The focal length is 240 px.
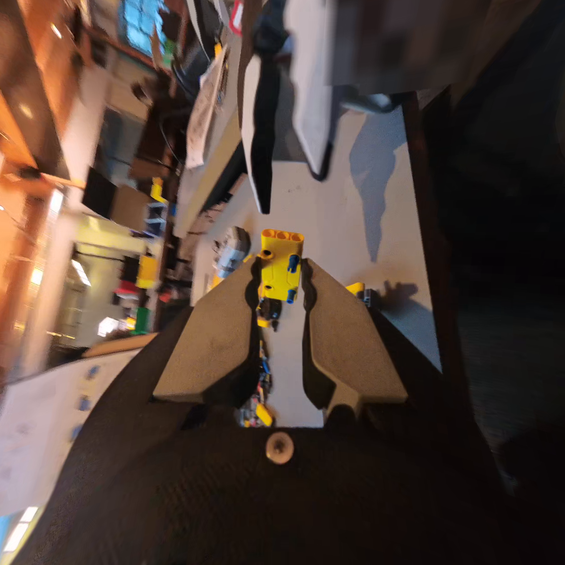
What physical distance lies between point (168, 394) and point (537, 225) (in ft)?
1.037

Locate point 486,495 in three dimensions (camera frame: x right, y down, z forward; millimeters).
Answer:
(40, 42, 47)

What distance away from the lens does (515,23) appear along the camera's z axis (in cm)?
19.1

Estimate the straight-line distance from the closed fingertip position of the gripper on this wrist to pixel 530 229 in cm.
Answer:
24.8

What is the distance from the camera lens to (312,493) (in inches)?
1.72

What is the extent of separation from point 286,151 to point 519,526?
32.3cm

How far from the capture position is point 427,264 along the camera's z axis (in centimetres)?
16.7

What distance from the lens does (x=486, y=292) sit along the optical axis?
63.5cm

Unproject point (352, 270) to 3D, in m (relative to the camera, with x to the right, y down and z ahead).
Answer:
(0.066, -0.012, 0.223)

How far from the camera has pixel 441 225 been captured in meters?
0.272

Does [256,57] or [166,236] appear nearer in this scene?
[256,57]

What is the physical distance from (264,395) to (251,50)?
34.1 centimetres

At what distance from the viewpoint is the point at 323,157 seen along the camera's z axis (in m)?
0.108

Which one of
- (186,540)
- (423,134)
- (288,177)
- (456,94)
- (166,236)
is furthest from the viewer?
(166,236)

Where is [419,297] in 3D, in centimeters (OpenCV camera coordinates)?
(9.7, 1.0, 16.7)

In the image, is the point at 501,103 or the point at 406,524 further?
the point at 501,103

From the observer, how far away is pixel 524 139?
0.677 ft

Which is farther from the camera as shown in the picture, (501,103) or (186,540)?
(501,103)

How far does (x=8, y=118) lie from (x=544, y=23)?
21.779 ft

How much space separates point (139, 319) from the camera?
6.176 feet

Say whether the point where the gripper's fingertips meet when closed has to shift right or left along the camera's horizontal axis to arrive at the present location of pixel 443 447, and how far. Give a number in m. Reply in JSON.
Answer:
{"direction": "right", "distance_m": 0.036}

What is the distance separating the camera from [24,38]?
3.151 m

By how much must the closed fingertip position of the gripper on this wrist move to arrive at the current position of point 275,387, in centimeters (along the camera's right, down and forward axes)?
(-0.9, 15.0, 15.1)

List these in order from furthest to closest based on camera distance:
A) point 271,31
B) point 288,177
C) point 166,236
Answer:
1. point 166,236
2. point 288,177
3. point 271,31

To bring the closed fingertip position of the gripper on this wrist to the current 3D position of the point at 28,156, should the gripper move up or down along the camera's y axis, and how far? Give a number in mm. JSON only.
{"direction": "up", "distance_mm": 2551}

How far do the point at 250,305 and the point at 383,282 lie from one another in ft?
0.442

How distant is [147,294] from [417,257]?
425.9 cm
